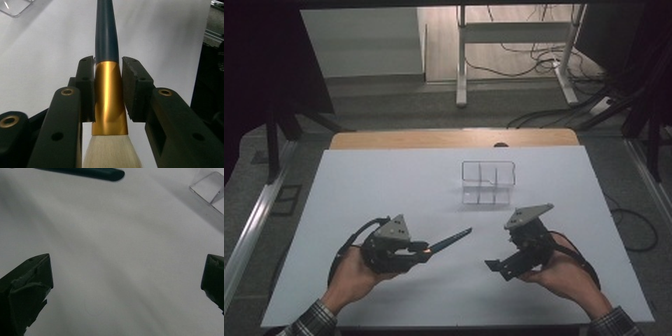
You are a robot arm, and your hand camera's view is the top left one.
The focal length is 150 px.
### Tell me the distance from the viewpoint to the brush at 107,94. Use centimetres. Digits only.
8.7

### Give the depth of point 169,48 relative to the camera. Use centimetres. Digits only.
26.1

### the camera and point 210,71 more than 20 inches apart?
no

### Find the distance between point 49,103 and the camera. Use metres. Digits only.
0.188

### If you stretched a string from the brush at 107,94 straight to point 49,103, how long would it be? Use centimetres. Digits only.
12.8

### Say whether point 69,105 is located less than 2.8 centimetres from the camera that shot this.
no

